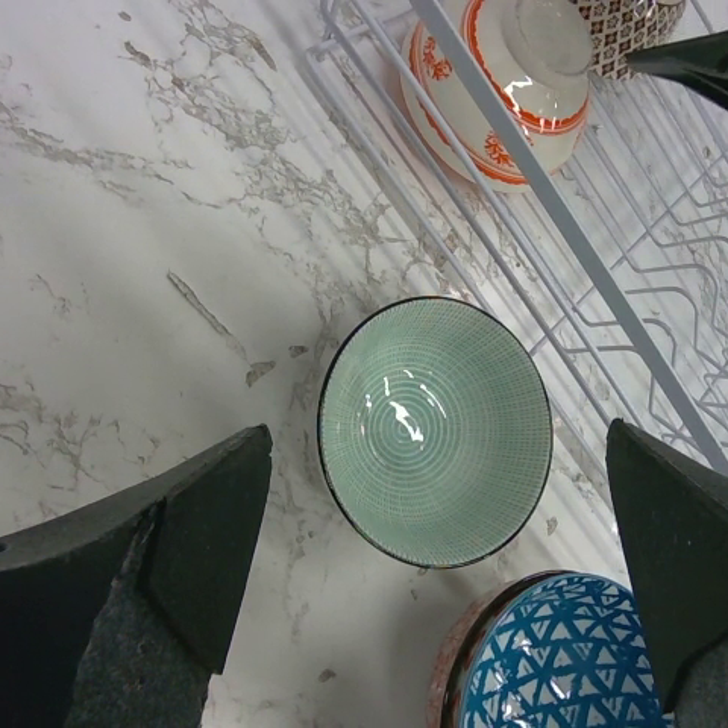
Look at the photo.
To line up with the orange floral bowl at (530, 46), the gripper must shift right.
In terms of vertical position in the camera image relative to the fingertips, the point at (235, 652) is further down.
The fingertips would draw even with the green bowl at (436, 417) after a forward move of 4 in.
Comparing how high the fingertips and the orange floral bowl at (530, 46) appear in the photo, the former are lower.
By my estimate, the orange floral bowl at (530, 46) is 11 in from the camera.
